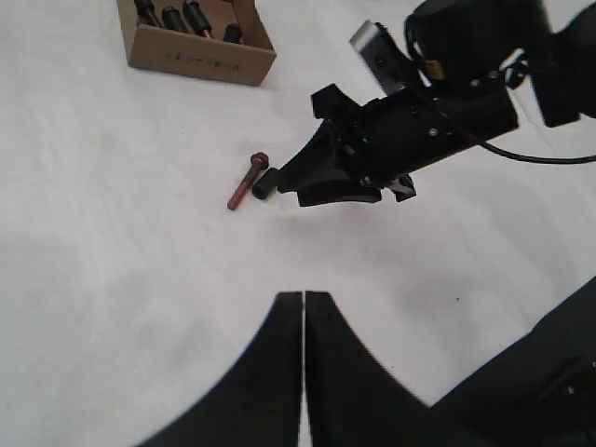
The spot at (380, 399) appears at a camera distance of 70 millimetres.
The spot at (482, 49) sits 267 millimetres from the camera.
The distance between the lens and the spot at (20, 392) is 289 millimetres.
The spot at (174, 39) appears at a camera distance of 447 millimetres.
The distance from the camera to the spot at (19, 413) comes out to 283 millimetres.
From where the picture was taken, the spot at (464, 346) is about 476 millimetres away.
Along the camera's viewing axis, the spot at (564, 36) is 275 millimetres out.
